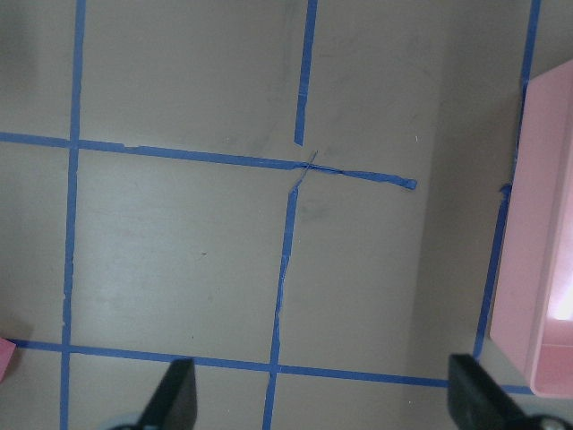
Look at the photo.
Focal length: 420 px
Point (356, 119) is less than 1000 mm from camera, true? Answer yes or no. -> yes
Distance of point (184, 287) from the lens in millimeters? -> 476 mm
300 mm — is point (109, 159) closer than that to the camera? Answer yes or no. -> no
What's the range from the camera to point (233, 119) in millimeters? -> 450 mm
Depth of point (256, 124) from the viewer in millimeters? -> 450 mm
Give me the range from the camera to point (432, 40). In millimeters, please. -> 438 mm
So how far away from us is point (70, 43) in this picture in millimeters? -> 438 mm
